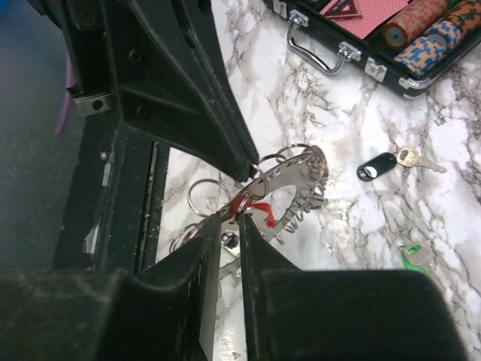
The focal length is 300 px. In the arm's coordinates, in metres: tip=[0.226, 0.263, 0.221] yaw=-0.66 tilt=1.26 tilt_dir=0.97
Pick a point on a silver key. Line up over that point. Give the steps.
Silver key: at (408, 157)
Spot straight below the gripper: (230, 221)
Offset right in the picture ≈ 0.167 m
Offset up in the picture ≈ 0.117 m
Picture right, in the arm's axes = (cos(yaw), sin(yaw)) = (cos(-0.66), sin(-0.66)) = (0.790, -0.613)
Picture up, in the arm's axes = (-sin(yaw), cos(yaw)) = (0.613, 0.790)
Move = offset right × picture right + offset up × picture up = 0.167 × (0.790, -0.613) + 0.117 × (0.613, 0.790) = (0.204, -0.010) m
Goal = tip + move = (0.226, 0.263) + (0.204, -0.010) = (0.430, 0.253) m
Distance to move = √(0.204² + (-0.010)²) = 0.204 m
Lined up already (within 0.02 m)? 0.204 ≥ 0.02, so no
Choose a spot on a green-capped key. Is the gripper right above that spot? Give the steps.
Green-capped key: at (416, 257)
Spot straight below the gripper: (230, 221)
Offset right in the picture ≈ 0.151 m
Offset up in the picture ≈ 0.002 m
Picture right, in the arm's axes = (cos(yaw), sin(yaw)) = (cos(-0.66), sin(-0.66)) = (0.790, -0.613)
Picture up, in the arm's axes = (-sin(yaw), cos(yaw)) = (0.613, 0.790)
Move = offset right × picture right + offset up × picture up = 0.151 × (0.790, -0.613) + 0.002 × (0.613, 0.790) = (0.121, -0.091) m
Goal = tip + move = (0.226, 0.263) + (0.121, -0.091) = (0.347, 0.172) m
Distance to move = √(0.121² + (-0.091)²) = 0.151 m
Lined up (within 0.02 m)? 0.151 ≥ 0.02, so no
